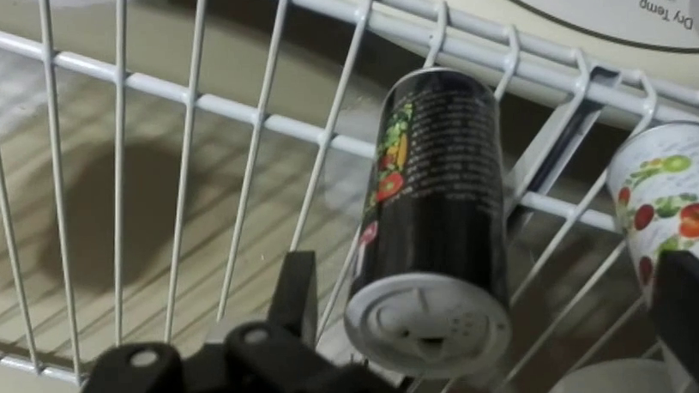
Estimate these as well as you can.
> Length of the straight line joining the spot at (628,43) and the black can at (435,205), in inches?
The distance from the spot at (628,43) to the black can at (435,205) is 10.4 inches.
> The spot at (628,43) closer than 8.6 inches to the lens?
no
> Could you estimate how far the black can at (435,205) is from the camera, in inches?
The black can at (435,205) lies at roughly 6.2 inches from the camera.
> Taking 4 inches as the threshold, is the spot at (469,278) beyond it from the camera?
yes
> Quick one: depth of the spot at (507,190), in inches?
The spot at (507,190) sits 9.8 inches from the camera.
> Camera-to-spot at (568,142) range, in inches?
The camera sees the spot at (568,142) at a depth of 8.8 inches.
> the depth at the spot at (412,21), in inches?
From the lens, the spot at (412,21) is about 8.3 inches away.
